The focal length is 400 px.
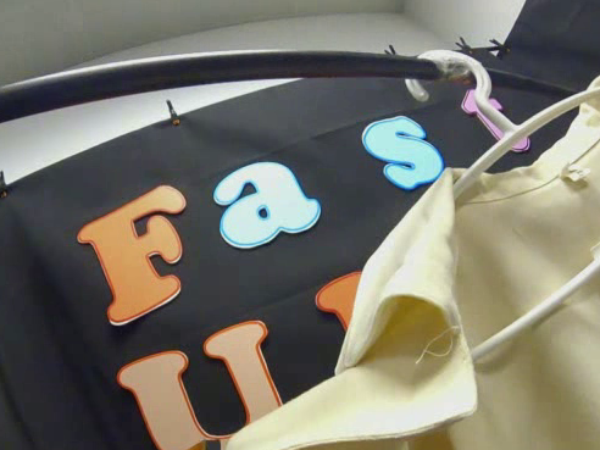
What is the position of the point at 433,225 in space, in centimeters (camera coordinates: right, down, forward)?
(6.3, -0.1, 17.7)

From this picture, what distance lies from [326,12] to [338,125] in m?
1.63

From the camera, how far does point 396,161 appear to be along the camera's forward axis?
95.4cm

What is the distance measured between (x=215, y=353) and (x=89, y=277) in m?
0.35

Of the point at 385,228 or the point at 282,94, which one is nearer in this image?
the point at 385,228

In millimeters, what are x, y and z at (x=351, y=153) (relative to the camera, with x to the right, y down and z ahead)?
(135, -205, 968)

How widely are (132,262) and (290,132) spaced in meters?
0.55

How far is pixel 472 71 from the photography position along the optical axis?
0.26m

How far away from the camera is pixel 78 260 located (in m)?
0.78

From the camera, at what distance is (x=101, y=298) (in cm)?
75.1

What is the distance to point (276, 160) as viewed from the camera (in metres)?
0.95

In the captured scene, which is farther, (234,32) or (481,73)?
(234,32)

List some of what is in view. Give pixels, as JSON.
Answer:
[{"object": "hanger", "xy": [545, 116]}, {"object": "shirt", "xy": [573, 427]}]

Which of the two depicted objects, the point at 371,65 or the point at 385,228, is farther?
the point at 385,228

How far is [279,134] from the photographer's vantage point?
39.19 inches

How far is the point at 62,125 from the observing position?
1.23m

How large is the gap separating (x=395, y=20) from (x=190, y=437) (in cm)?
264.3

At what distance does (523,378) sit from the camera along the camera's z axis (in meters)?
0.17
